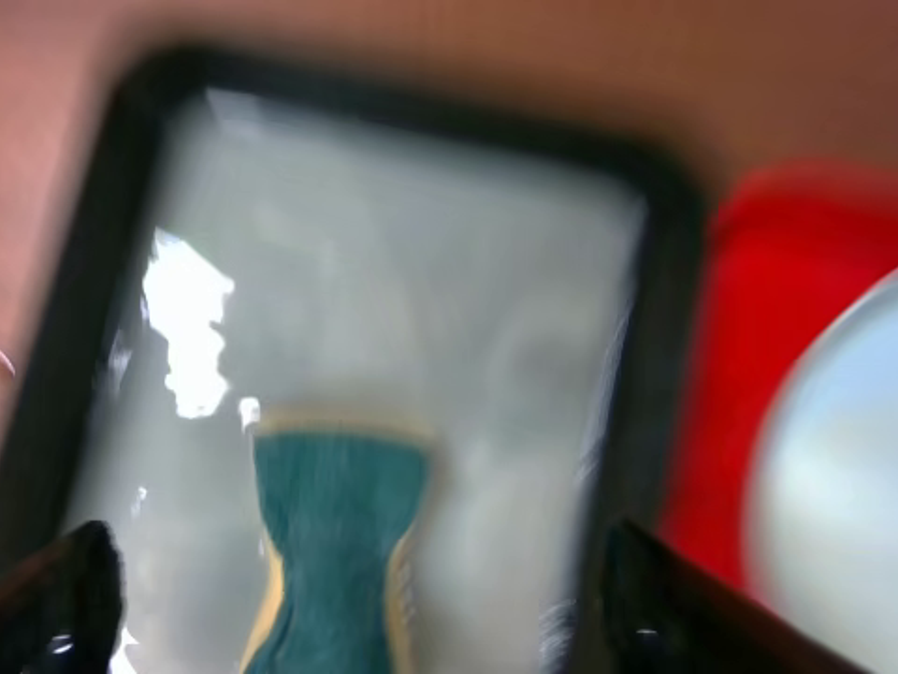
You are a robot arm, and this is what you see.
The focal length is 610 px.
> In terms of the image's left and right, which way does the black tray @ column 174, row 73 go to reach the red tray @ column 818, row 225?
right
> which direction does the green scouring sponge @ column 341, row 468 need to be dragged to reach the black tray @ column 174, row 73, right or left?
left
> Image-space vertical direction of the green scouring sponge @ column 341, row 468 relative to the black tray @ column 174, row 73: up or down?
down
> To place the red tray @ column 818, row 225 at the green scouring sponge @ column 341, row 468, would a person move it down or up in the picture?
down
